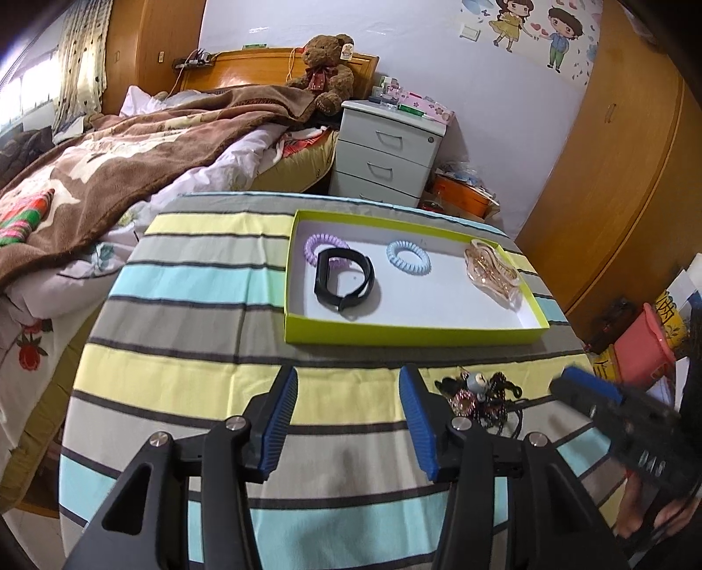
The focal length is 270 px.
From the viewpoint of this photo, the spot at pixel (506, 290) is 28.4 cm away.
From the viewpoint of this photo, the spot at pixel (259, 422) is 7.8 cm away.
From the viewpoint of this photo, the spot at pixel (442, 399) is 9.2 cm away.
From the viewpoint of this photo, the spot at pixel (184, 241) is 26.3 cm away.
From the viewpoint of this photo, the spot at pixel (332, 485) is 14.3 cm away.
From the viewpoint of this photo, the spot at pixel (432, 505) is 14.1 cm away.
